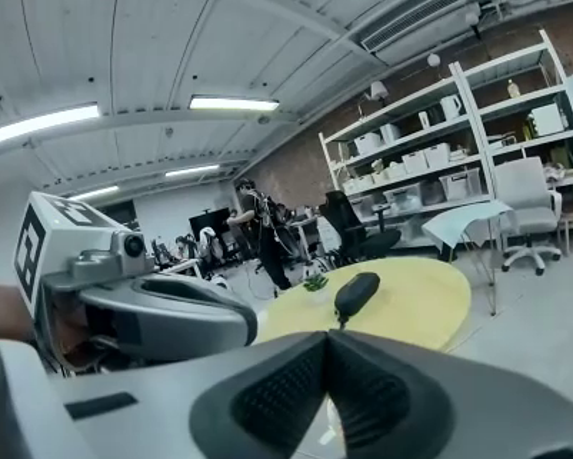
Taking depth into account, the point at (487,333) and the case located at (359,290) are 1.13 m apart.
The estimated distance from the point at (306,119) to the point at (149,226) is 4.36 m.
Of the two, the case located at (359,290) and the point at (475,75), the farther is the point at (475,75).
